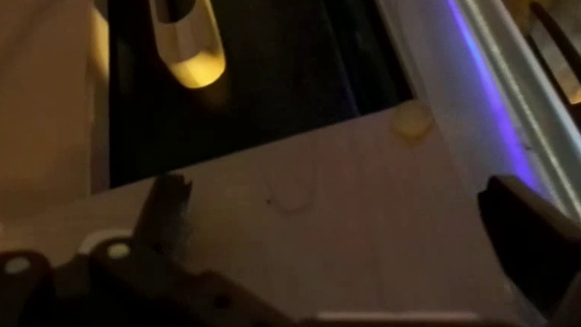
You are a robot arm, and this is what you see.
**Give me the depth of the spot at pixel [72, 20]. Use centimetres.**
About 26.5 cm

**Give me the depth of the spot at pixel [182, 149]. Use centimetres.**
About 23.4 cm

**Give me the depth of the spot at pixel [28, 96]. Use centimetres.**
About 24.8 cm

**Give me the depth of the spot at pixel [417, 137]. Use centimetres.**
About 15.8 cm

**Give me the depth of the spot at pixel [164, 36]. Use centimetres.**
About 23.8 cm

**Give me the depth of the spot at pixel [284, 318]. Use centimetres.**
About 8.8 cm

